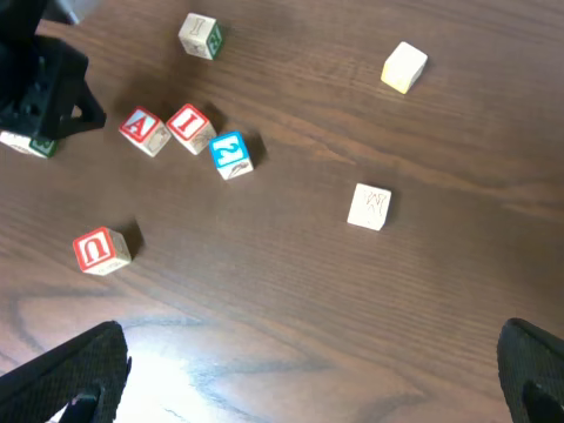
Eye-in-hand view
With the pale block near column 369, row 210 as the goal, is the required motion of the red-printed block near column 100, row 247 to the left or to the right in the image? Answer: Right.
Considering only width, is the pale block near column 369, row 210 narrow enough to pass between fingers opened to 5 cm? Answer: Yes.
